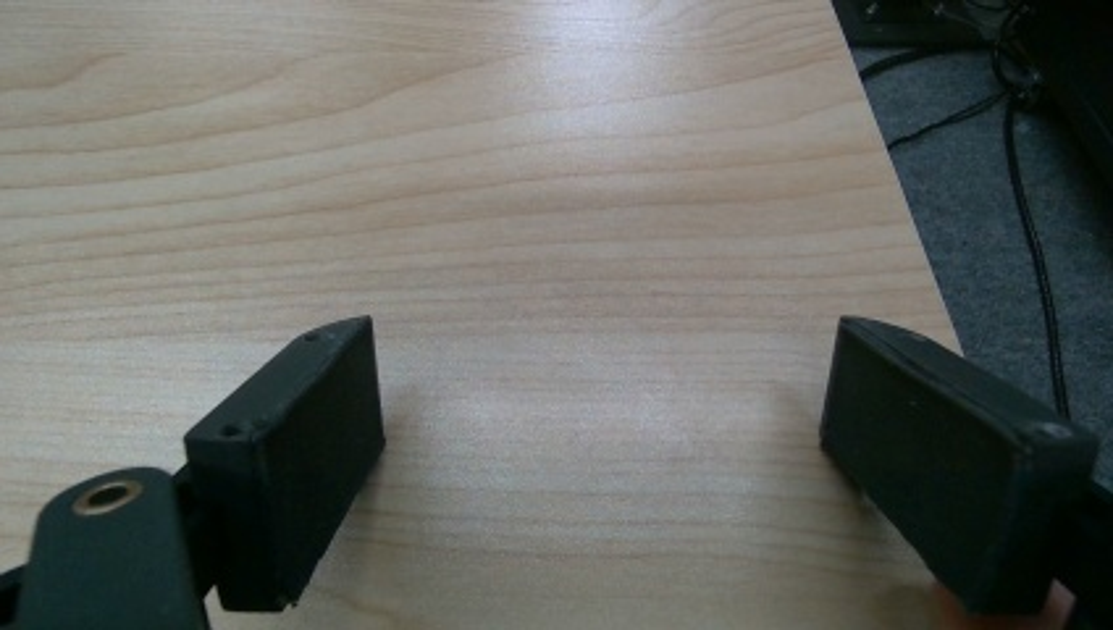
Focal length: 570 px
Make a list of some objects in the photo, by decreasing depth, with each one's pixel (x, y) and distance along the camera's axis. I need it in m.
- black cable: [899, 59]; 1.114 m
- black cable: [1004, 43]; 1.097 m
- black cable: [1009, 135]; 1.006 m
- black electronic device: [266, 481]; 0.069 m
- black electronic device: [996, 492]; 0.069 m

